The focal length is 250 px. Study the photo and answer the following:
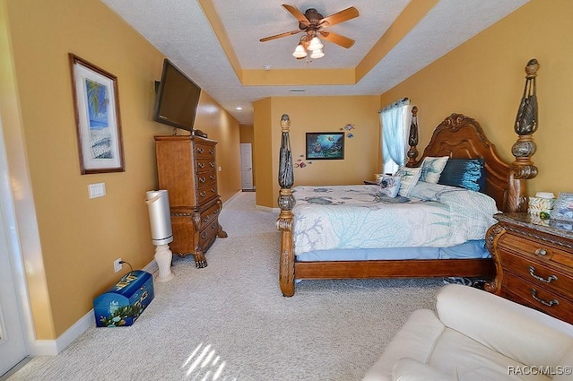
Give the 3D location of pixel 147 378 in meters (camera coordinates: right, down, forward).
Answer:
(-0.82, 1.11, 1.45)

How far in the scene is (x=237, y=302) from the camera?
2216mm

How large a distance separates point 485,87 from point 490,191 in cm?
114

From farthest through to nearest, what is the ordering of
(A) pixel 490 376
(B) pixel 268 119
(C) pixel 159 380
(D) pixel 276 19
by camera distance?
1. (B) pixel 268 119
2. (D) pixel 276 19
3. (C) pixel 159 380
4. (A) pixel 490 376

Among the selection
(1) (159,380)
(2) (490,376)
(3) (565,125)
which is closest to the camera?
(2) (490,376)

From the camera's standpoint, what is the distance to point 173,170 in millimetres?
2901

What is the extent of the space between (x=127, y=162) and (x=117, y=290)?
1236 mm

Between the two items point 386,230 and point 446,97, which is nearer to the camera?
point 386,230

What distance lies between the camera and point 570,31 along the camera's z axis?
1869 millimetres

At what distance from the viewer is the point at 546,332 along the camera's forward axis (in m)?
0.93

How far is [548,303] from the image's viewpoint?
62.4 inches

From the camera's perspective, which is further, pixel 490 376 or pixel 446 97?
pixel 446 97

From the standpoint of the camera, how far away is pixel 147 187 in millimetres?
2862

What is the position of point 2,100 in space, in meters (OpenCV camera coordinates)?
(-1.67, -0.53, 1.44)

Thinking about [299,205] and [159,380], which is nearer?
[159,380]

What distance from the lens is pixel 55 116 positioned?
168 cm

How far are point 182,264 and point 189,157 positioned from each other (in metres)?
1.34

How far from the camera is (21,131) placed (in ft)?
4.82

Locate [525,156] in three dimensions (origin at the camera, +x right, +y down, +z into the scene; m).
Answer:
(2.01, -0.29, 2.07)

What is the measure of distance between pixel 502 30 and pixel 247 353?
145 inches

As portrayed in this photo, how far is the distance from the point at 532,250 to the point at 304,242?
162 cm

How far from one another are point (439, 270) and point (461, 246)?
0.30 m

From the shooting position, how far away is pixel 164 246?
2.66 m
